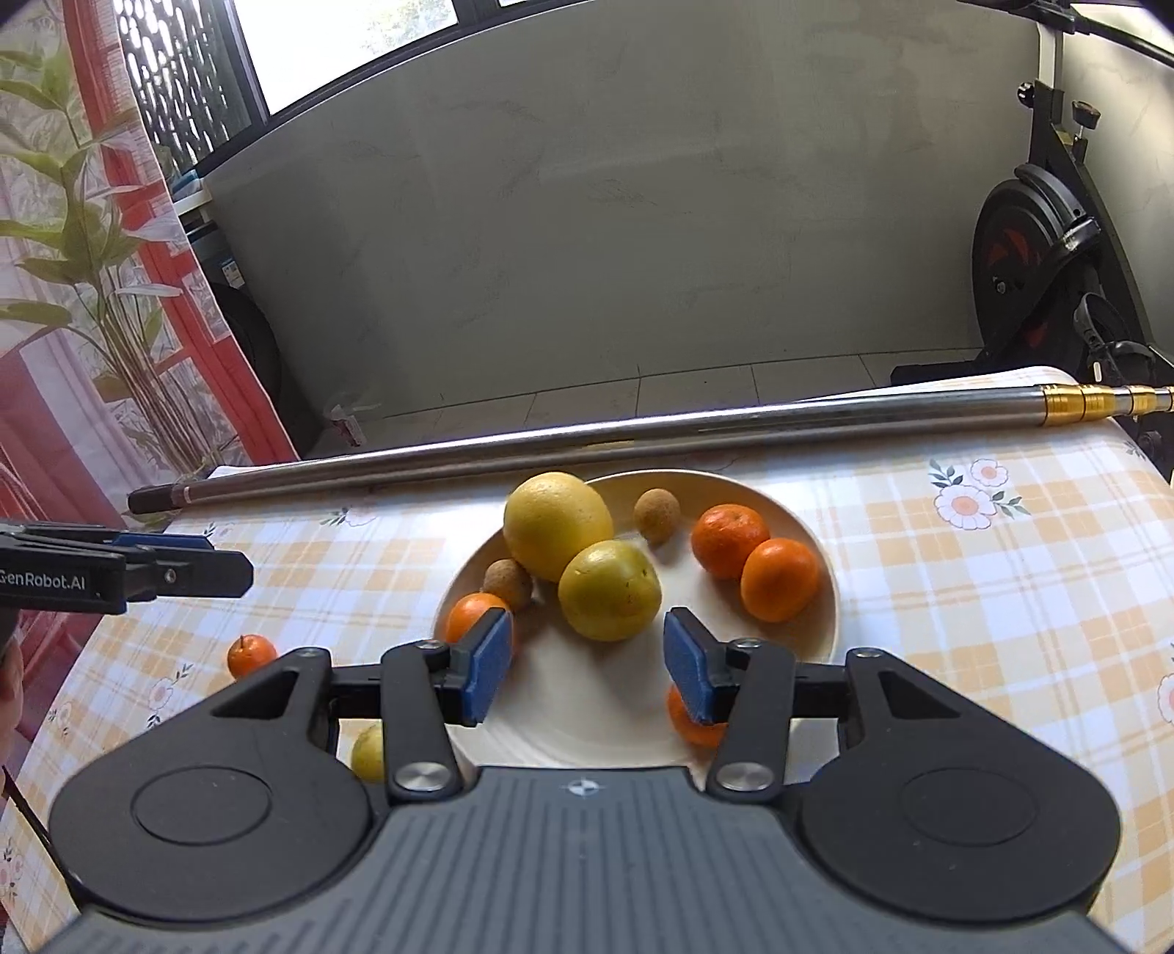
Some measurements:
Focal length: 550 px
If you scatter-plot the objects' pixel coordinates on matplotlib's default y-up axes without inverting them, which of the large yellow grapefruit-like fruit at 558,525 or the small yellow fruit at 369,753 is plotted lower?
a) the large yellow grapefruit-like fruit
b) the small yellow fruit
a) the large yellow grapefruit-like fruit
Seen by the camera, which item is not farther right, the yellow-green round citrus or the small yellow fruit at 369,753?
a) the yellow-green round citrus
b) the small yellow fruit
b) the small yellow fruit
If this photo were flipped top-to-bottom, on which side would the round cream bowl at 826,632 appear, right or left?
a) left
b) right
b) right
In standard image coordinates, where y grows downward, which of the yellow-green round citrus or the small yellow fruit at 369,753 has the smaller y value?
a) the small yellow fruit
b) the yellow-green round citrus
b) the yellow-green round citrus
Suppose someone rolled the small yellow fruit at 369,753 directly at the large yellow grapefruit-like fruit at 558,525. Would it head toward the right or left of the photo?
a) right
b) left
a) right
